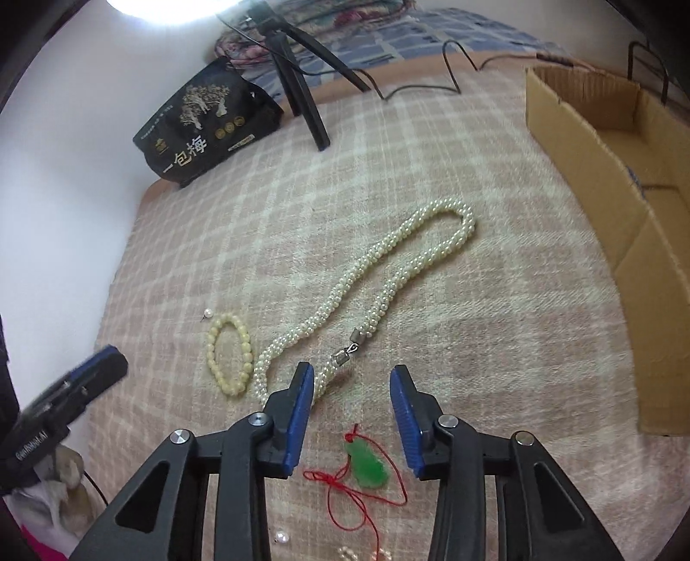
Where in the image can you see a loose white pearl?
(281, 538)

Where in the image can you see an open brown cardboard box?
(604,172)

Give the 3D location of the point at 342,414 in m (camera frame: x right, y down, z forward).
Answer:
(-0.003, 0.064, 0.138)

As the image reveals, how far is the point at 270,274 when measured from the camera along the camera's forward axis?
0.657 feet

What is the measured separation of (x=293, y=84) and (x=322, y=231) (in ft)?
0.601

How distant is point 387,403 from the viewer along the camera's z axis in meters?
0.132

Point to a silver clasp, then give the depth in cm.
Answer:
[340,357], 14.2 cm

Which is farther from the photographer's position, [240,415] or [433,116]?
[433,116]

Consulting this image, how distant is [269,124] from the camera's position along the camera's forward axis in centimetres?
31.1

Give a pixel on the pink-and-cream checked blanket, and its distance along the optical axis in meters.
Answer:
[495, 302], 0.128 meters

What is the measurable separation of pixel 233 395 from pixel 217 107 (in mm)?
373

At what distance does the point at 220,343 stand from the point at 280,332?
0.062m

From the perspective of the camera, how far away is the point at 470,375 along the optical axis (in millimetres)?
120

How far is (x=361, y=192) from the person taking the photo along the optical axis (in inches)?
7.75

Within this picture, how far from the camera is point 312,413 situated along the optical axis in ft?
0.476

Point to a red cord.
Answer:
(347, 488)

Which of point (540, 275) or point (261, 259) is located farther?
point (261, 259)

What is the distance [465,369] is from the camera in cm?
12.2

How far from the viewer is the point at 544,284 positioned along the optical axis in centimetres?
11.9

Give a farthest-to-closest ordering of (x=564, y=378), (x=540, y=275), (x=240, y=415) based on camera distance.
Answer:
1. (x=240, y=415)
2. (x=540, y=275)
3. (x=564, y=378)

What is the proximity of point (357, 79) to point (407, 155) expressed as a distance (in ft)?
0.607

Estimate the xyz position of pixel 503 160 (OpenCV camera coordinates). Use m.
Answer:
(0.121, -0.108, 0.158)
